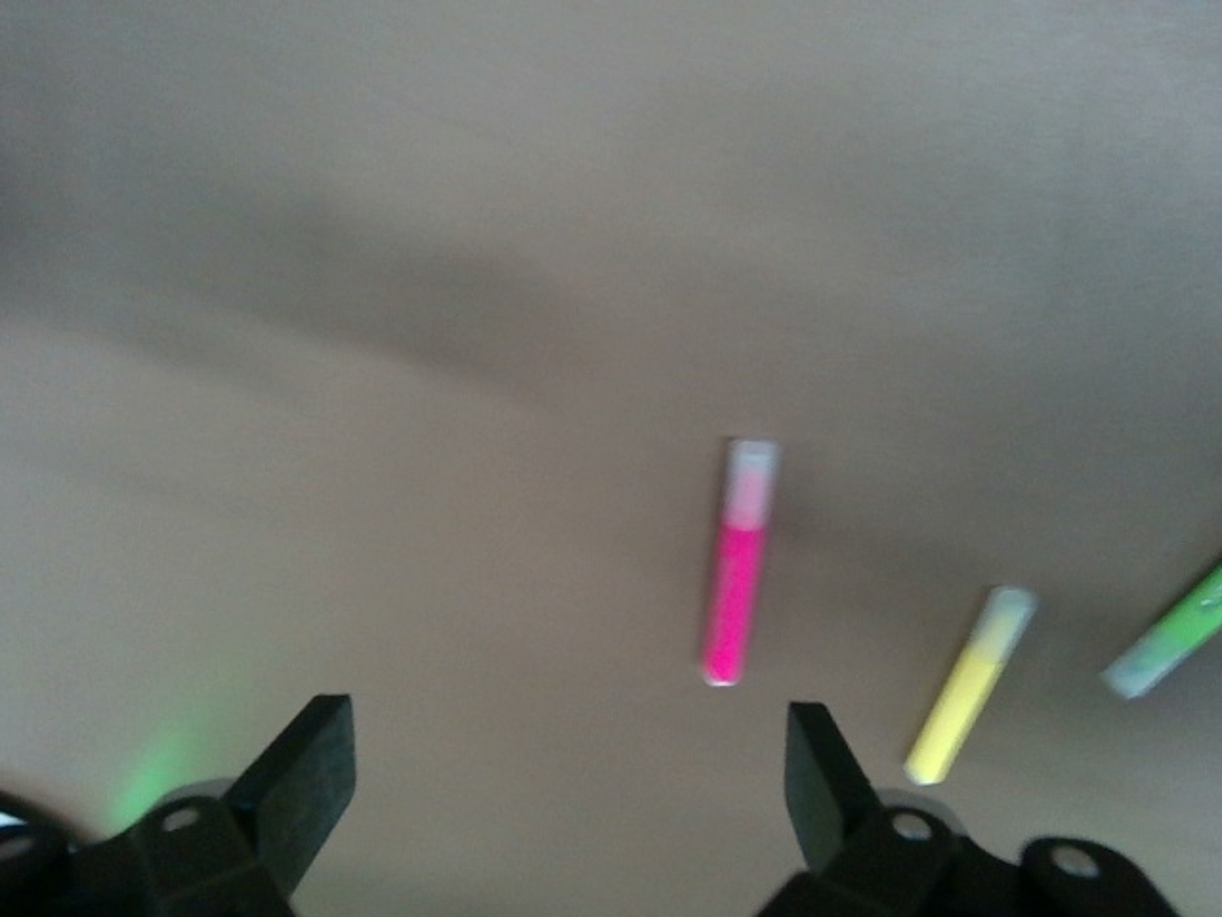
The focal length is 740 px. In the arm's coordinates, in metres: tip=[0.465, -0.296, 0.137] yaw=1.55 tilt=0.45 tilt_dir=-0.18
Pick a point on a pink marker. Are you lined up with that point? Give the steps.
Pink marker: at (739, 585)
Spot straight below the gripper: (616, 437)
Gap right in the picture ≈ 0.052 m
Gap up in the picture ≈ -0.067 m
Picture right, in the arm's axes = (cos(yaw), sin(yaw)) = (cos(1.55), sin(1.55)) = (0.021, 1.000)
Picture up, in the arm's axes = (-sin(yaw), cos(yaw)) = (-1.000, 0.021)
Move = gap right × picture right + gap up × picture up = 0.052 × (0.021, 1.000) + (-0.067) × (-1.000, 0.021) = (0.068, 0.051) m
Target = tip + move = (0.465, -0.296) + (0.068, 0.051) = (0.533, -0.245) m
Length of the move = √(0.068² + 0.051²) = 0.085 m
Lined up (within 0.02 m)? 0.085 ≥ 0.02, so no
